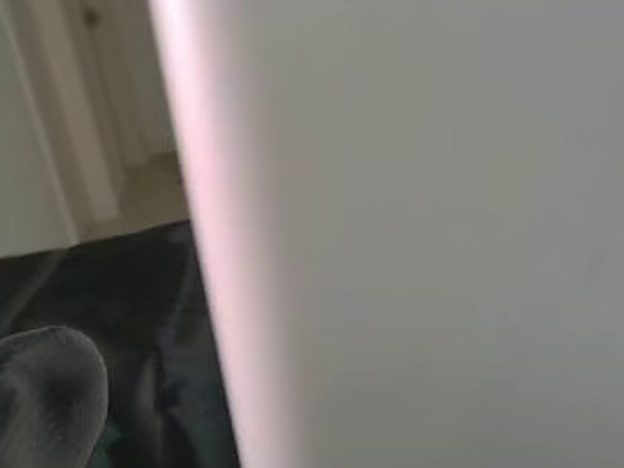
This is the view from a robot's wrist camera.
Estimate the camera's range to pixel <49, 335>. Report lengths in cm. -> 9.0 centimeters
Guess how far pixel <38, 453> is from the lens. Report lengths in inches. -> 2.9 inches
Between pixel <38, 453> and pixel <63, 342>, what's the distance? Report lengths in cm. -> 1.9 centimeters
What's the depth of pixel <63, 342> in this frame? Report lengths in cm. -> 8.9 centimeters
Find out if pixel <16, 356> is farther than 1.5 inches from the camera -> yes
